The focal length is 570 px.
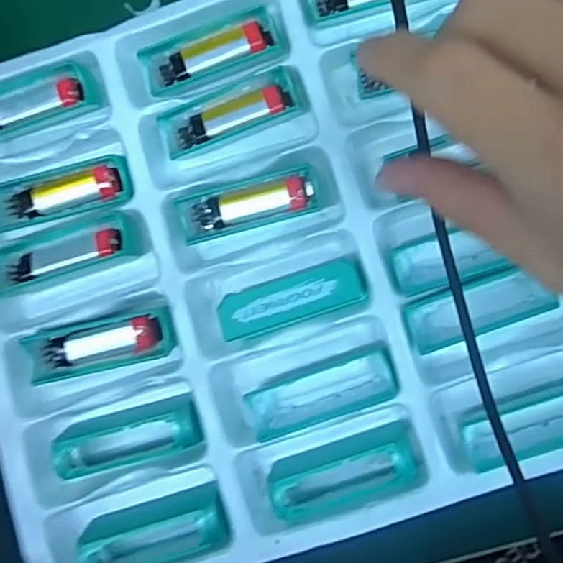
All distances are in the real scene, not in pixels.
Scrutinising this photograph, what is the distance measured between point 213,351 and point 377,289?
102mm

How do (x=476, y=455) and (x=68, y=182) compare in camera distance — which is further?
(x=68, y=182)

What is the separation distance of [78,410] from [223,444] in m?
0.093

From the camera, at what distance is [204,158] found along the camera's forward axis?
1.108ft

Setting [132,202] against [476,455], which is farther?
[132,202]

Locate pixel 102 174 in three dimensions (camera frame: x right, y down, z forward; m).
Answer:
(-0.101, -0.065, 0.349)

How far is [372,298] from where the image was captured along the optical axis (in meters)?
0.315

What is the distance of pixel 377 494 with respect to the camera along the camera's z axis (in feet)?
1.049

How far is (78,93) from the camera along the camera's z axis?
13.87 inches

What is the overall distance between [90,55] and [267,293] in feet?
0.576

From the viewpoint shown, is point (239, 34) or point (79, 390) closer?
point (239, 34)

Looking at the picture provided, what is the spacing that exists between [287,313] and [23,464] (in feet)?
0.566

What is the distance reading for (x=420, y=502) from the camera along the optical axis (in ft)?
1.029

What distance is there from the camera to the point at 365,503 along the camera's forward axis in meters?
0.321

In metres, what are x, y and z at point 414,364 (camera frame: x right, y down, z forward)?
(0.074, 0.044, 0.312)

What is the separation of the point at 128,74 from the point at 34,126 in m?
0.065

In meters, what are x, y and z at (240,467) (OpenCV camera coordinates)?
(-0.019, 0.102, 0.348)

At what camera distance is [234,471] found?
33.8 cm

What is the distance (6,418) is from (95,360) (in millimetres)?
58

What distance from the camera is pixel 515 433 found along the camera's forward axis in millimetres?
312

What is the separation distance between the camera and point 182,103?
1.096 ft
